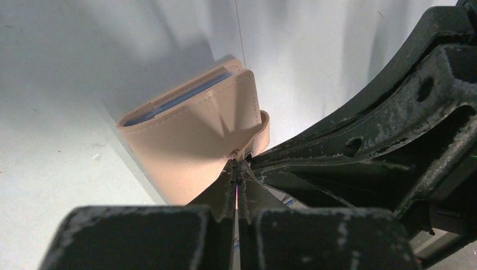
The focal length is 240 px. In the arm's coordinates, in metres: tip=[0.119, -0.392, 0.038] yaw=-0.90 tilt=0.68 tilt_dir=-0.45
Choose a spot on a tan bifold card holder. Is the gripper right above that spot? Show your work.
Tan bifold card holder: pixel (199, 126)
Going straight down, the gripper lands at: (213, 143)
Gap right in the picture ≈ -0.018 m
Gap up in the picture ≈ 0.031 m
Picture right, in the arm's axes = (cos(yaw), sin(yaw)) = (cos(-0.90), sin(-0.90)) = (0.622, -0.783)
Picture up, in the arm's axes = (-sin(yaw), cos(yaw)) = (0.783, 0.622)
Move = gap right × picture right + gap up × picture up = -0.018 × (0.622, -0.783) + 0.031 × (0.783, 0.622) = (0.013, 0.033) m
Target = tip + move = (0.119, -0.392) + (0.013, 0.033) = (0.132, -0.359) m
Distance to move = √(0.013² + 0.033²) = 0.035 m
Lined up (within 0.02 m)? 0.035 ≥ 0.02, so no
